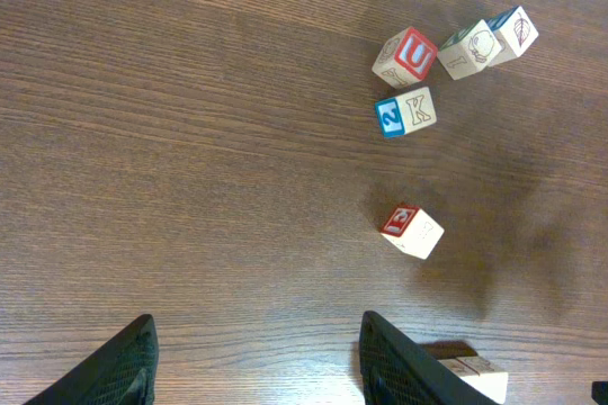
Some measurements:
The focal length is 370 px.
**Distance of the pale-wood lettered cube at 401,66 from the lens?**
27.7 cm

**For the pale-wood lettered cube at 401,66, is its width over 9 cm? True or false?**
false

